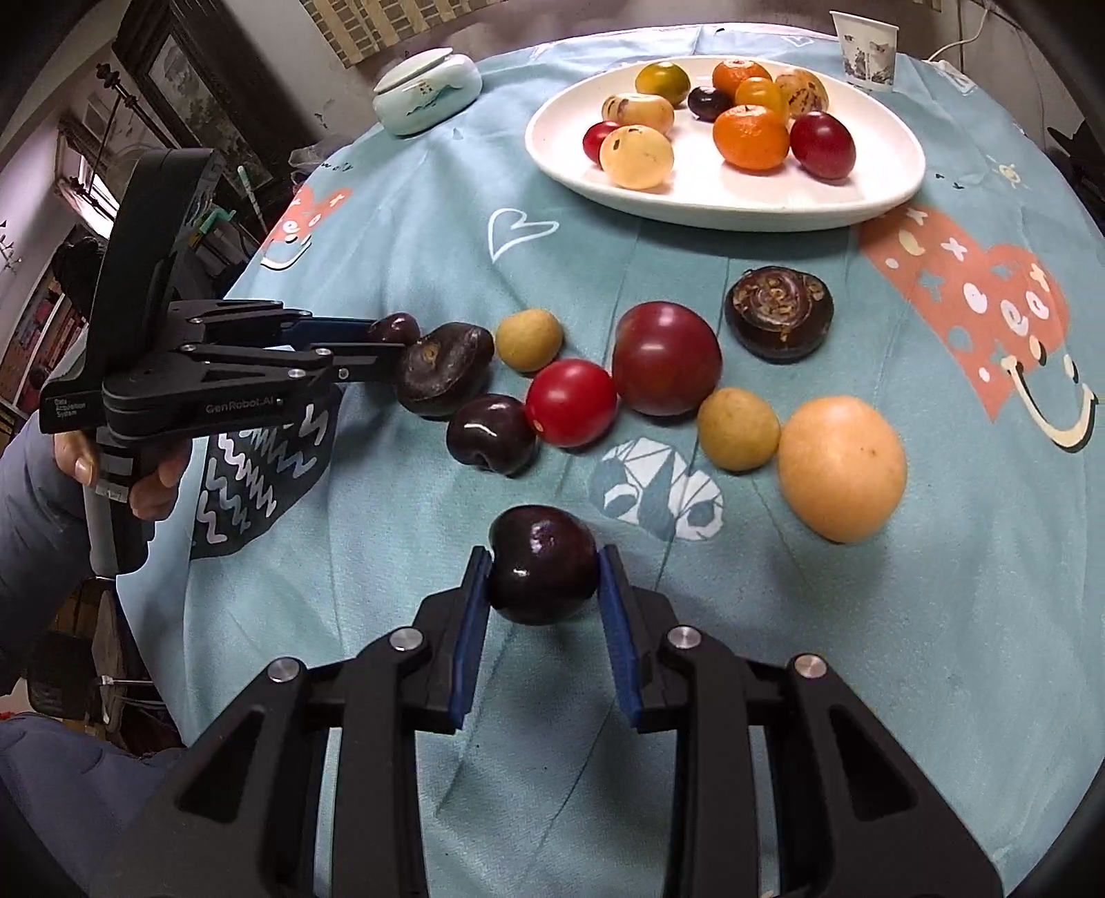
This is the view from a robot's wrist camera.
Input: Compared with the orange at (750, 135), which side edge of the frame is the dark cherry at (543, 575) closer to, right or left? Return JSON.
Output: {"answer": "left"}
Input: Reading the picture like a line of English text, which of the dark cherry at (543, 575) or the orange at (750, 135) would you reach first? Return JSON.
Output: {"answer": "the dark cherry"}
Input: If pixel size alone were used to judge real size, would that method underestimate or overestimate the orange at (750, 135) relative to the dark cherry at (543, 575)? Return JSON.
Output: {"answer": "underestimate"}
